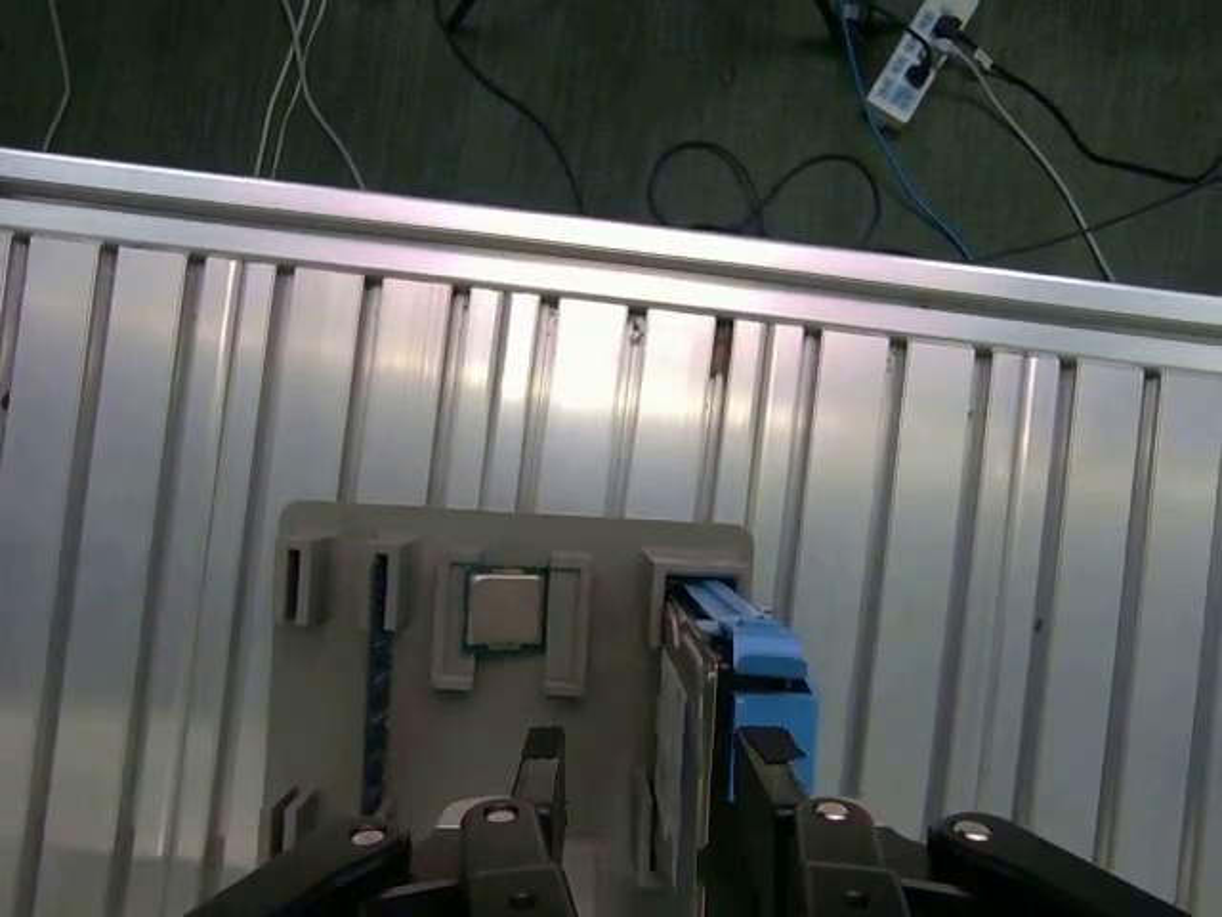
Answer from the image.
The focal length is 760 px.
If some code reports x(the small square processor chip @ (506,608)) > x(the disk) for this photo, which way across the image, left or right, does its x-axis run?
Left

Tallying items from right to left across the image, does the small square processor chip @ (506,608) get tallied before the disk?
No

If this photo were converted to a disparity image with closer points shown lighter, which would be lighter, the small square processor chip @ (506,608) or the disk?
The disk

